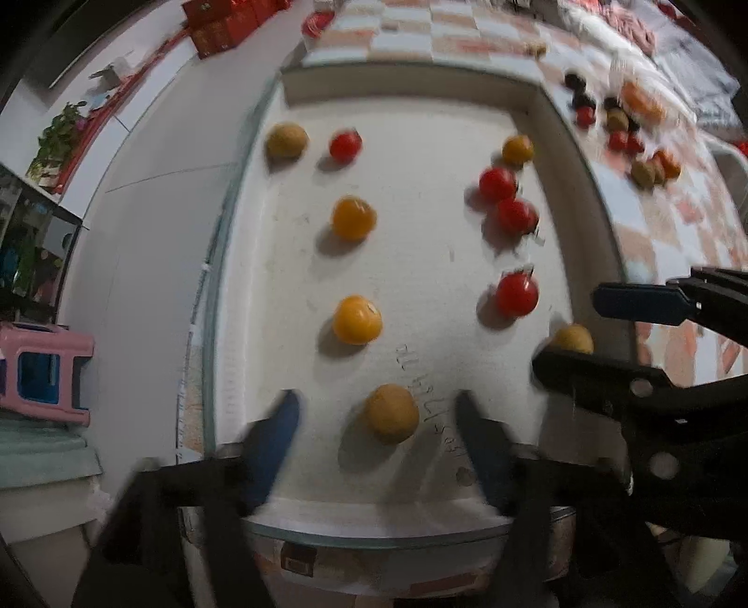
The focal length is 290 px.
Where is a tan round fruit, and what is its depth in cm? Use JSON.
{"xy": [391, 413], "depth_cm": 11.1}
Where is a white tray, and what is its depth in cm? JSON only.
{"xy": [421, 290], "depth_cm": 14.4}
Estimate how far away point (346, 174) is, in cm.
16.1
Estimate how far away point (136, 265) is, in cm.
77.6
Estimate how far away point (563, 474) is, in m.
0.060
